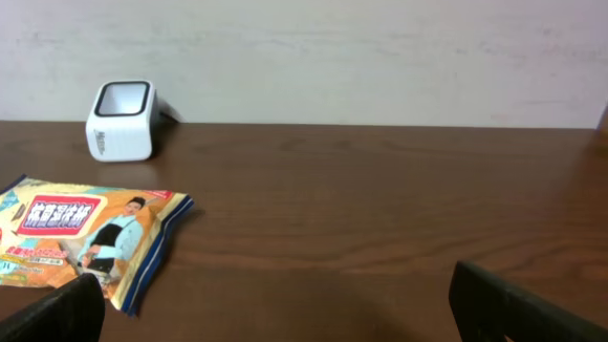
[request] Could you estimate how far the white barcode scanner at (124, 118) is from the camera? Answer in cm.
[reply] 47.0 cm
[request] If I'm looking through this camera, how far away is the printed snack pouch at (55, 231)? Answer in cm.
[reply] 30.9 cm
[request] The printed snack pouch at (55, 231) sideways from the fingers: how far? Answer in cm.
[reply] left: 19.7 cm
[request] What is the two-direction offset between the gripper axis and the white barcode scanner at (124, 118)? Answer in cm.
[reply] left: 20.4 cm, down: 5.1 cm
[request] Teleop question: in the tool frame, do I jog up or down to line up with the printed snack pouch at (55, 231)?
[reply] down
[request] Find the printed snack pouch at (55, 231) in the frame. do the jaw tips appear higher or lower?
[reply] lower
